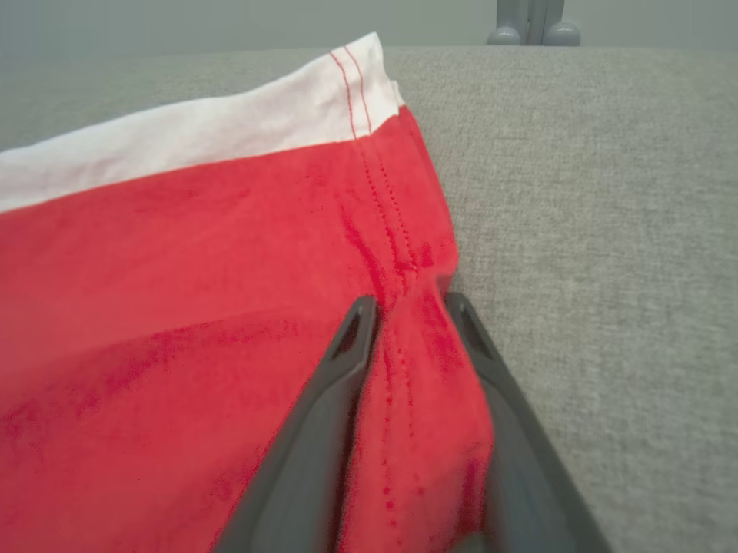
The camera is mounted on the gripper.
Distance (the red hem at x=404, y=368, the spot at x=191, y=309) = 6.1 centimetres
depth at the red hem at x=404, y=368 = 7.6 centimetres
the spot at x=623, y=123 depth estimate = 12.7 centimetres
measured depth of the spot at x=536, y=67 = 15.8 centimetres
